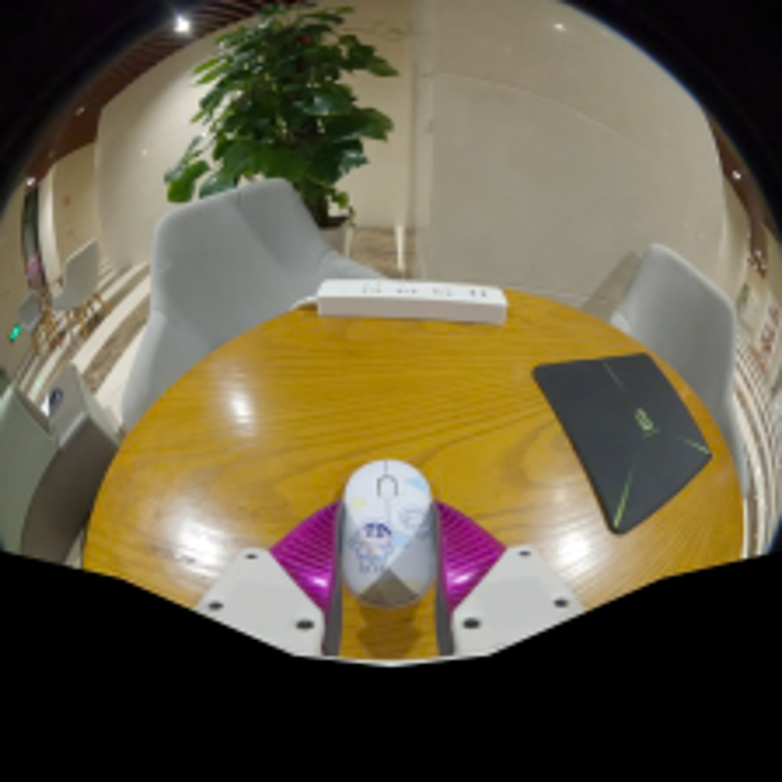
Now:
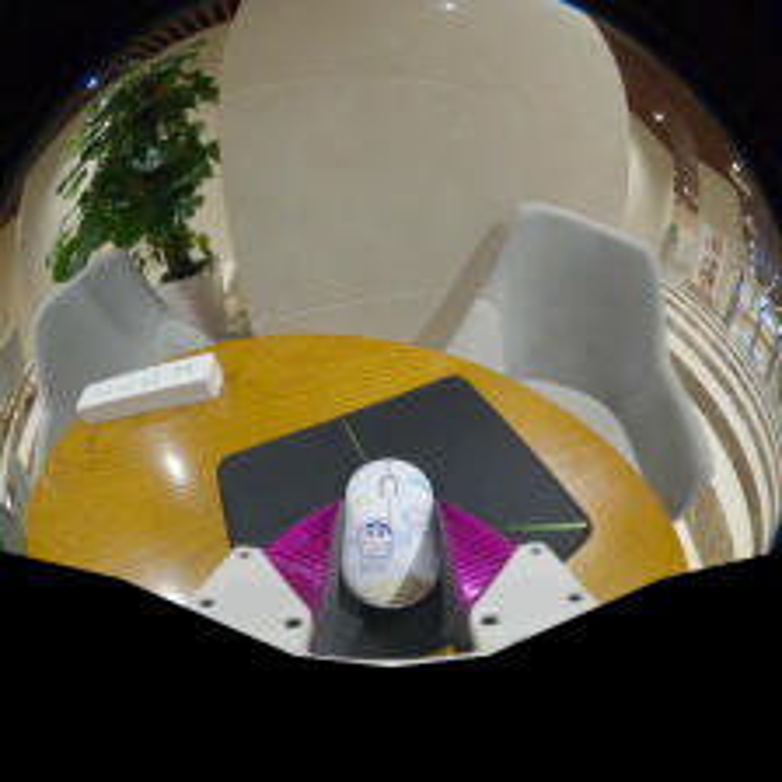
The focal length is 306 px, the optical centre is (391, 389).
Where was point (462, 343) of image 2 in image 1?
hidden
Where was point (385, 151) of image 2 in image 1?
[566, 172]
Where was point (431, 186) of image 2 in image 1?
[592, 211]
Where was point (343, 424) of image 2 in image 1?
[601, 364]
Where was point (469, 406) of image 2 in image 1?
[656, 375]
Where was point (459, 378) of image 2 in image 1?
[647, 357]
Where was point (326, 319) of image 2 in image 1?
hidden
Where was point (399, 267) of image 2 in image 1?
[558, 269]
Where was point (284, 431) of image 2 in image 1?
[567, 359]
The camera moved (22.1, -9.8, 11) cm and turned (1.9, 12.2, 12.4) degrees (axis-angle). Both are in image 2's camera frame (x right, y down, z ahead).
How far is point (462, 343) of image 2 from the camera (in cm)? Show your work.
Match in image 1: hidden, so can't triangulate
Depth ≈ 56.6 cm
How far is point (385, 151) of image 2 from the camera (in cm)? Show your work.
Match in image 1: (566, 172)
Lens distortion: too large to triangulate
Depth ≈ 53.6 cm
